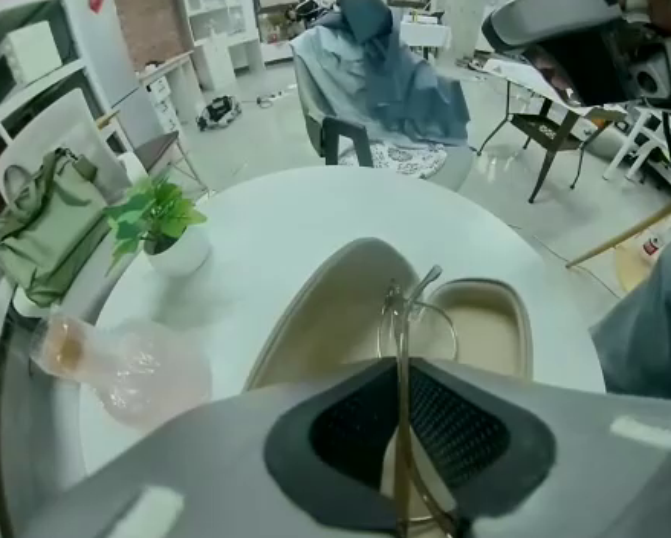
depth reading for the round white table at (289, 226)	9.4in
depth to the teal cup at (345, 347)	not visible
